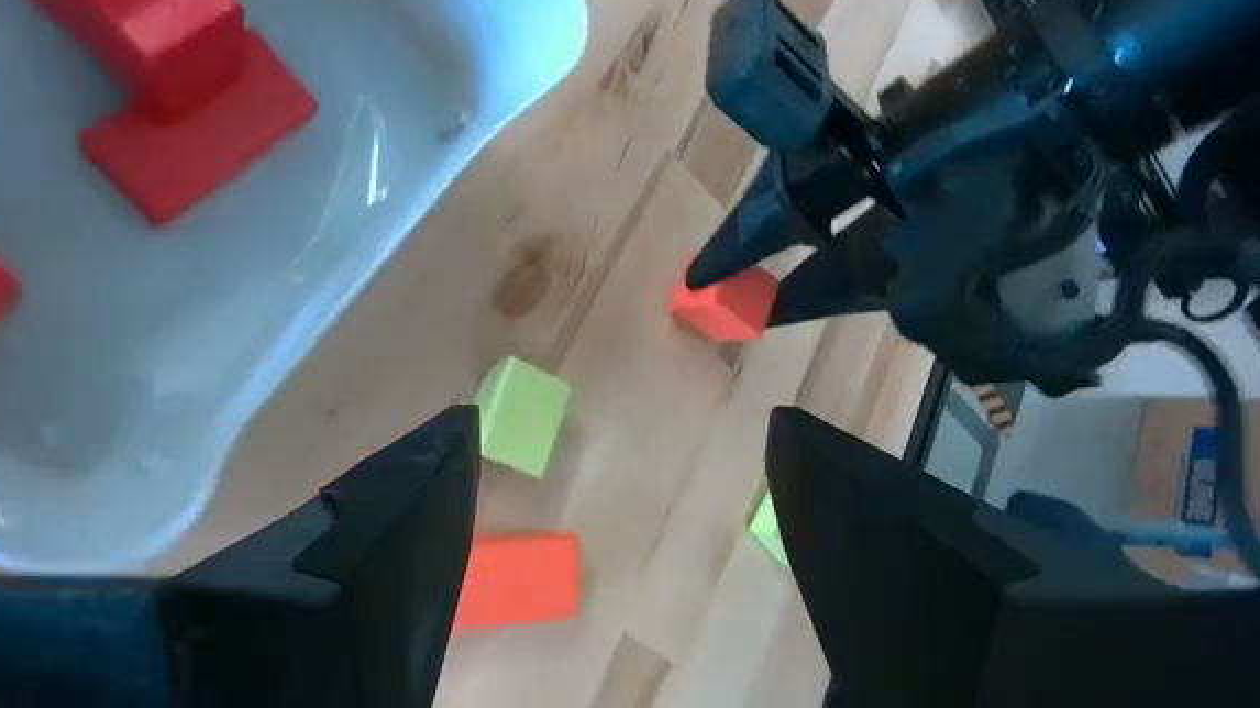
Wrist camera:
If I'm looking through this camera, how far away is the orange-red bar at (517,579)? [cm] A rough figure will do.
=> 25 centimetres
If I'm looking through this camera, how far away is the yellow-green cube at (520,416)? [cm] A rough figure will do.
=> 26 centimetres
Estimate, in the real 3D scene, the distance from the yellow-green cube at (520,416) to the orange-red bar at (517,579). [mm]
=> 57 millimetres
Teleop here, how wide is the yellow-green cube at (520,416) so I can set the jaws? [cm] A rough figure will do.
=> 3 centimetres
